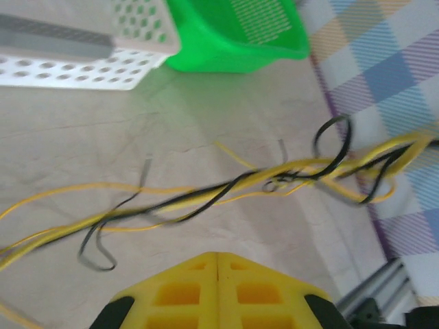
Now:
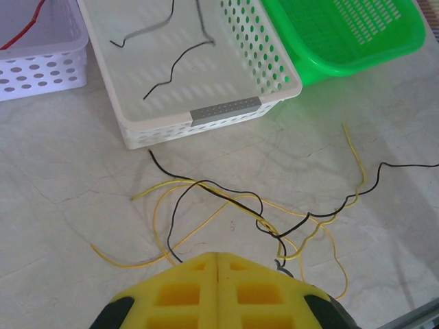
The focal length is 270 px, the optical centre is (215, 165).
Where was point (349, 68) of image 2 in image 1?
[238, 46]
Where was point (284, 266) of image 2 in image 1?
hidden
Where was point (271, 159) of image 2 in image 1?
[135, 146]
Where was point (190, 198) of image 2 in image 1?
out of view
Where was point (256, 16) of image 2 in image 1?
out of view
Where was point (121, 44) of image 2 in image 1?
out of view
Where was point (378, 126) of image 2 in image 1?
[265, 134]
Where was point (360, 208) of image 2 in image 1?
[241, 219]
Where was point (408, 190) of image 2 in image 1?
[289, 204]
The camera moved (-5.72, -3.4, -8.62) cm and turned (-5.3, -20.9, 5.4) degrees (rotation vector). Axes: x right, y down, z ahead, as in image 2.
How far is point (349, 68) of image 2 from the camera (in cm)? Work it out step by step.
Same point in image 1: (238, 46)
Lens distortion: small
With the camera's turn undone = (238, 46) rotated by (5.3, 20.9, -5.4) degrees = (334, -6)
Disparity in y = -6 - 68 = -74 px
Pixels from centre = -6 - 165 = -171 px
Depth = (focal length * move down - pixels from centre * move ahead) / disparity = (270 * (-3.4) - (-171) * (-8.62)) / (-74) = (-918 - 1474.02) / (-74) = -2392.02 / (-74) = 32.3 cm
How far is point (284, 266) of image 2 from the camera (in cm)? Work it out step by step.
Same point in image 1: hidden, so can't triangulate
Depth: about 32.3 cm
